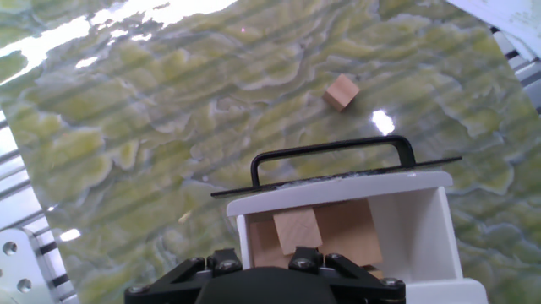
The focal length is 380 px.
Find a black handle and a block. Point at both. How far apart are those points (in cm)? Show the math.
Black handle: pixel (397, 140), depth ≈ 34.6 cm
Block: pixel (339, 95), depth ≈ 45.7 cm
Gap across the image ≈ 6.5 cm
Depth gap = 45.7 - 34.6 = 11.1 cm
Straight-line distance = √(gap across the image² + depth gap²) = √(6.5² + 11.1²) = 12.9 cm
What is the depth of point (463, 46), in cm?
50.2
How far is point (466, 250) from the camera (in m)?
0.466
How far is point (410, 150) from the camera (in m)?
0.338
